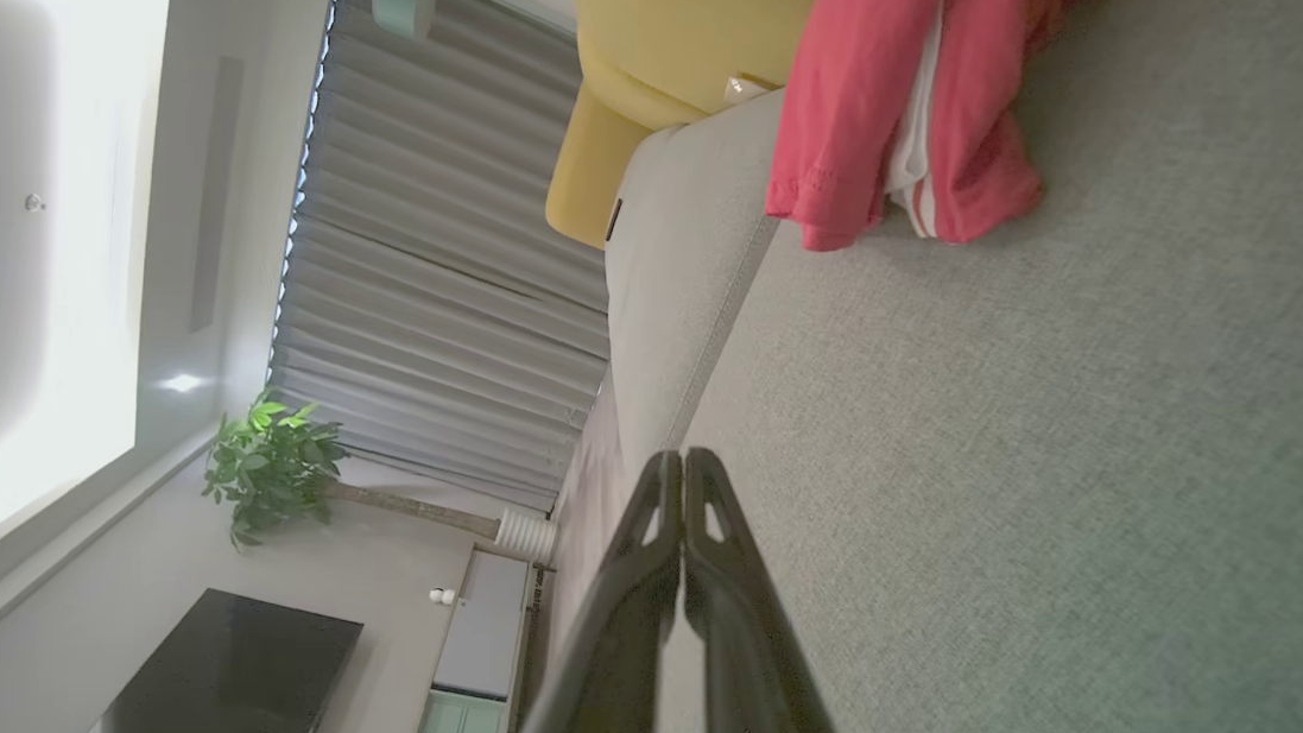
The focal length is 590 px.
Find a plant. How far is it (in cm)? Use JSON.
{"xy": [273, 463], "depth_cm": 309.0}
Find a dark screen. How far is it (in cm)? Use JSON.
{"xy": [225, 696], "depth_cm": 227.3}
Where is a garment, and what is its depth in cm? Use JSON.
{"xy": [900, 89], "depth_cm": 18.4}
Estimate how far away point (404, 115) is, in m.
3.319
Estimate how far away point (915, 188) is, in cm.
19.9
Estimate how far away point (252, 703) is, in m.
2.292
